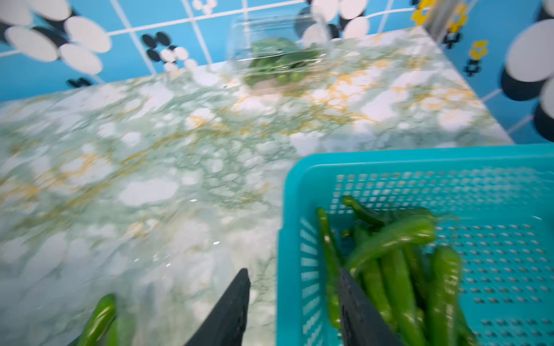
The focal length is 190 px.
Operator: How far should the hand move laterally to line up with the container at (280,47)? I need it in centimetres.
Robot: 1.6cm to the left.
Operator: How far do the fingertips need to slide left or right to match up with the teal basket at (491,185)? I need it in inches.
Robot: 8.2in to the right.
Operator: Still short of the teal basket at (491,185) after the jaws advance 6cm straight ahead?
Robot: Yes.
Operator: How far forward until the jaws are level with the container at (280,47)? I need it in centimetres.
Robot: 32.7cm.
